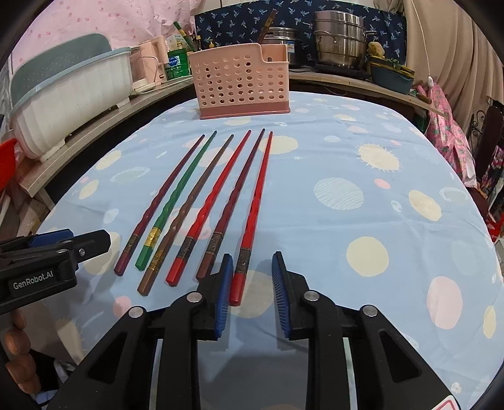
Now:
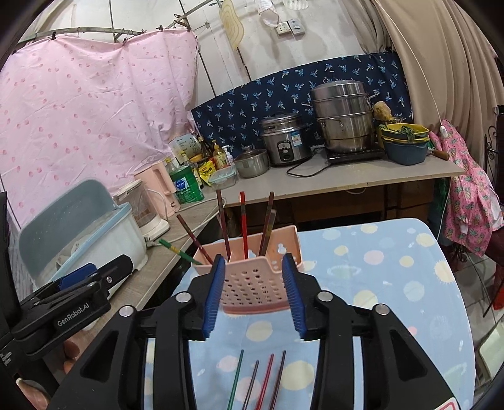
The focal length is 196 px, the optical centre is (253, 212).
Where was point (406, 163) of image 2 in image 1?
[389, 88]
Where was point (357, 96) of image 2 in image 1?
[355, 25]
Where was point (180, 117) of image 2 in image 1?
[183, 18]
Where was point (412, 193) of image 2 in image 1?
hidden
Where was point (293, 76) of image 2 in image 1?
[301, 4]
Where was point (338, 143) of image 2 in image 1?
[329, 56]
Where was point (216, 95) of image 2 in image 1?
[222, 6]
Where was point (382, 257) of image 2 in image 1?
[359, 109]
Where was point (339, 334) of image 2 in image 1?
on the gripper
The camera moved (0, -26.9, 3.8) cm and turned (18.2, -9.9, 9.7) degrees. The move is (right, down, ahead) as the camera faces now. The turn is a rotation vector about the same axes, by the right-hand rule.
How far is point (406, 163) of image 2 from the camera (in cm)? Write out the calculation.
Match in image 1: (389, 88)
Lens distortion: too large to triangulate
Estimated depth ≈ 60.0 cm
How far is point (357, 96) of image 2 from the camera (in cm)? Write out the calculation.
Match in image 1: (355, 25)
Lens distortion: too large to triangulate
Estimated depth ≈ 62.5 cm
